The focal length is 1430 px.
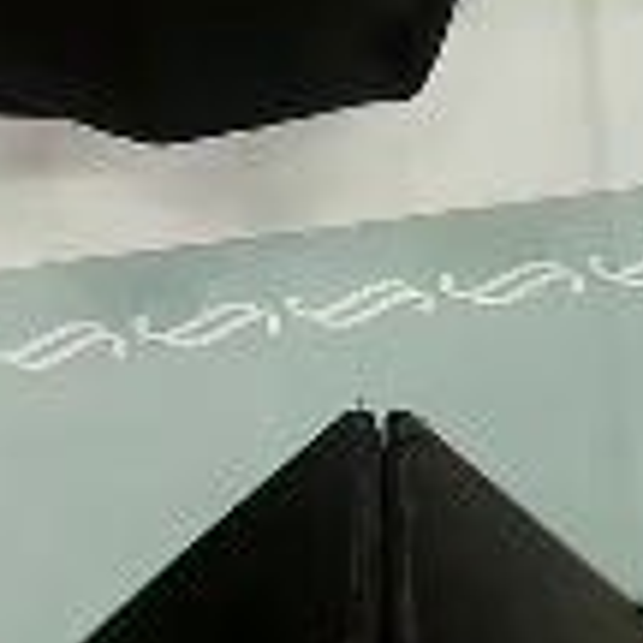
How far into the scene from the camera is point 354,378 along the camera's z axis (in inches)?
13.12

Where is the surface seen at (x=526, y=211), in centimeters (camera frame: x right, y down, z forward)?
(4.7, -2.5, 32.6)

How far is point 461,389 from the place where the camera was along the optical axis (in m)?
0.33

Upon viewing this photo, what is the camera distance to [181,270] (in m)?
0.33

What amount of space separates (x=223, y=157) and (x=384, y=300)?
0.05m

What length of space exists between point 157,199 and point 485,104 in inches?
3.03

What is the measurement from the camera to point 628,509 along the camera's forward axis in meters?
0.34

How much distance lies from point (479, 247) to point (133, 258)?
0.08 m

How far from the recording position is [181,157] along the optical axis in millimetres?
323

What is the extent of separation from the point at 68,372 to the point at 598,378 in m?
0.12

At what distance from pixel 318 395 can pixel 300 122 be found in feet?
0.21

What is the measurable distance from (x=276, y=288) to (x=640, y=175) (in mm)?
87

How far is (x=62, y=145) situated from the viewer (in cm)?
32.2

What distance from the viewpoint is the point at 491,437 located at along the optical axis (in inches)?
13.25

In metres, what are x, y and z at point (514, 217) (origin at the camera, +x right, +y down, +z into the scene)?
(0.044, -0.024, 0.326)

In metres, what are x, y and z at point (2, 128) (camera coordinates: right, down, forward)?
(-0.071, -0.043, 0.320)

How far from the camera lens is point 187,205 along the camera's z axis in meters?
0.33

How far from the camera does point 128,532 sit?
0.34m
